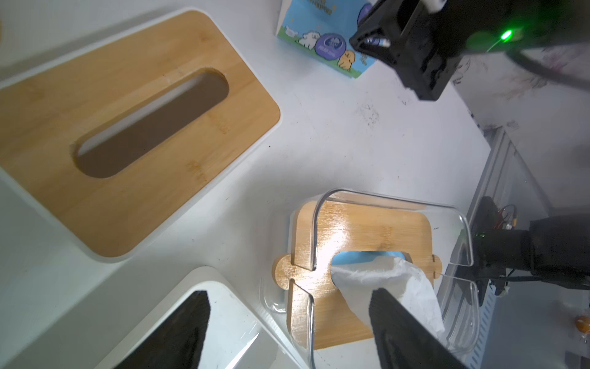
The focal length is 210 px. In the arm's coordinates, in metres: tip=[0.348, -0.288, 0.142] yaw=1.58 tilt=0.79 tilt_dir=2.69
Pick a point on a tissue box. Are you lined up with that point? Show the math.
Tissue box: pixel (318, 25)
Spot straight below the gripper: (238, 261)
Offset right in the image ≈ 0.071 m
Offset up in the image ≈ 0.255 m
Image right, in the arm's axes = (cos(yaw), sin(yaw)) = (cos(1.58), sin(1.58)) = (-0.009, 1.000)
Image up, in the arm's axes = (-sin(yaw), cos(yaw)) = (-1.000, -0.009)
Move = offset right * image right + offset up * image up = 0.071 * (-0.009, 1.000) + 0.255 * (-1.000, -0.009) = (-0.256, 0.069) m
Target = tip + move = (0.348, -0.288) + (-0.256, 0.069) = (0.092, -0.219) m
Distance to move = sqrt((-0.256)^2 + 0.069^2) = 0.265 m
Lined up (within 0.02 m)? 0.265 >= 0.02, so no
